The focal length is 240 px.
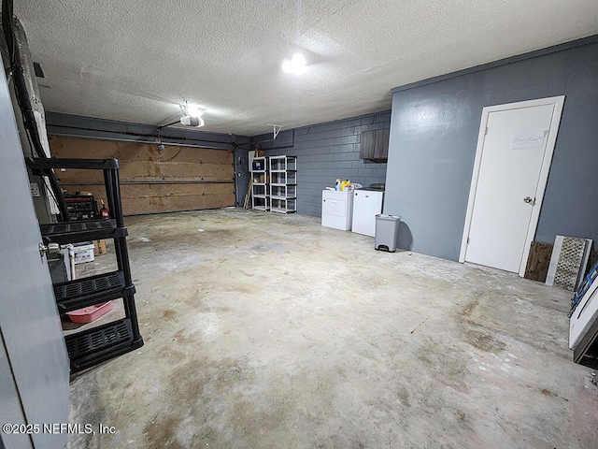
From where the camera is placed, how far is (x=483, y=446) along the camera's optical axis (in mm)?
1149

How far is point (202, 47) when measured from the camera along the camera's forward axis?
2686 mm

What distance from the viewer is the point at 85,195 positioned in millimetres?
4863

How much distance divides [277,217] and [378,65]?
4821mm

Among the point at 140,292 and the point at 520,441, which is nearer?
the point at 520,441

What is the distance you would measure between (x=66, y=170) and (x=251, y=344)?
7.23 metres

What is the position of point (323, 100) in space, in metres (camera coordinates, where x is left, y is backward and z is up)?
(-0.47, -4.58, 2.33)

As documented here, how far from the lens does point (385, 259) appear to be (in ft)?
12.1

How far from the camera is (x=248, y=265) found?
133 inches

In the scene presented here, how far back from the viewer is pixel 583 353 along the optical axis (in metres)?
1.65

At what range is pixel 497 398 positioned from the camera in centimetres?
141

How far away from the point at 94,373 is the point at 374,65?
13.2 ft

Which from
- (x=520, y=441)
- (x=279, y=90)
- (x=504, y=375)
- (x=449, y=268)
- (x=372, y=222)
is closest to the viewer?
(x=520, y=441)

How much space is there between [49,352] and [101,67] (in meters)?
3.72

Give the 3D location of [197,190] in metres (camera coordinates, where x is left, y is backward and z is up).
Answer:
(3.45, -8.27, 1.16)

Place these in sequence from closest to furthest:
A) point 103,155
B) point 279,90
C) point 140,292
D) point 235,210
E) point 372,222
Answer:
point 140,292 < point 279,90 < point 372,222 < point 103,155 < point 235,210

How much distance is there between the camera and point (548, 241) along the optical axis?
2.86 m

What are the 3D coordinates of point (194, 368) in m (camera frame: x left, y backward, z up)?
(0.68, -1.59, -0.94)

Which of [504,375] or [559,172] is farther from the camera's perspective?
[559,172]

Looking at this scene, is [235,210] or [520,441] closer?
[520,441]

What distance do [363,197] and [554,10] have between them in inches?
131

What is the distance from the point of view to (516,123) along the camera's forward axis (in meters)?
2.95

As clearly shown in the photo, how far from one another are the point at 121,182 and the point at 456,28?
26.1 feet
